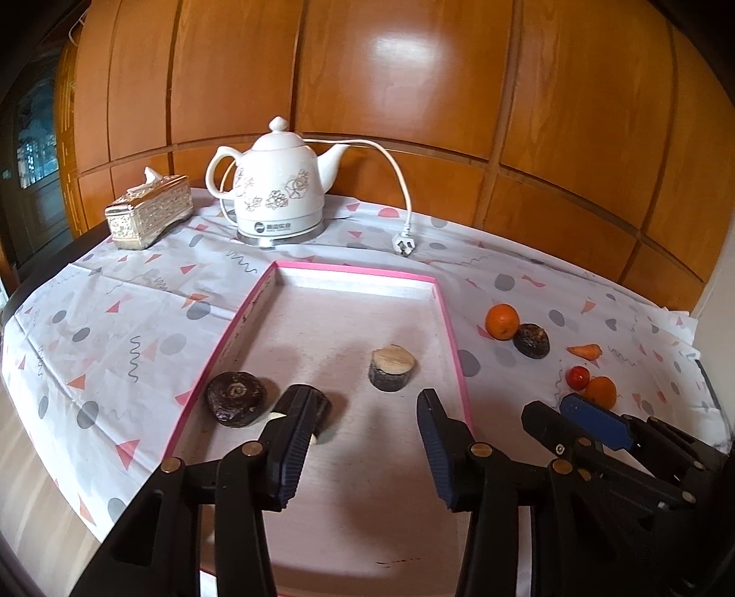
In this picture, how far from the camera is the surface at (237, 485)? 6.0cm
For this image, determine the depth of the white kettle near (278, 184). 34.6cm
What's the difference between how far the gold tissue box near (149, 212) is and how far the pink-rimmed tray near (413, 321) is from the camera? 8.7cm
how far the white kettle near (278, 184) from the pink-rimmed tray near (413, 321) 26.1cm
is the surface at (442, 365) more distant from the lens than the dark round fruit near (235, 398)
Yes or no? yes
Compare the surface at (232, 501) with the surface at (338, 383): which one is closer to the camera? the surface at (232, 501)
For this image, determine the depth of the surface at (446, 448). 7.7cm
